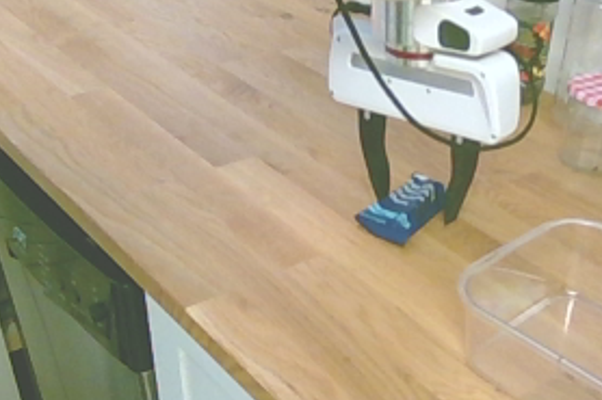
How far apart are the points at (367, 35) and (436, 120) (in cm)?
10.2
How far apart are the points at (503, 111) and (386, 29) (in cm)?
12.3
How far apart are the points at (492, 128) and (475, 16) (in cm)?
9.5
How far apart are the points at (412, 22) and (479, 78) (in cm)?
7.4
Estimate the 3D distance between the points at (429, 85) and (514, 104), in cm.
7.9
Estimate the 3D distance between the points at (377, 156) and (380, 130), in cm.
2.7
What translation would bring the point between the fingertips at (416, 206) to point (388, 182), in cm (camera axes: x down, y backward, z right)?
-2.6, -1.5, -2.9
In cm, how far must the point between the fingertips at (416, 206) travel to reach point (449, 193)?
5.6
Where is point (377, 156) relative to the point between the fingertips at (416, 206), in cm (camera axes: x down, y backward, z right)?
-4.8, 1.2, -3.9
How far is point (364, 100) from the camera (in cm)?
81.2
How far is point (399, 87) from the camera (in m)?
0.781
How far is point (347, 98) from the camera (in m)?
0.824
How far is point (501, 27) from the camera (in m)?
0.717
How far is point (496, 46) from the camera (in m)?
0.711
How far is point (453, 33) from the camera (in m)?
0.704
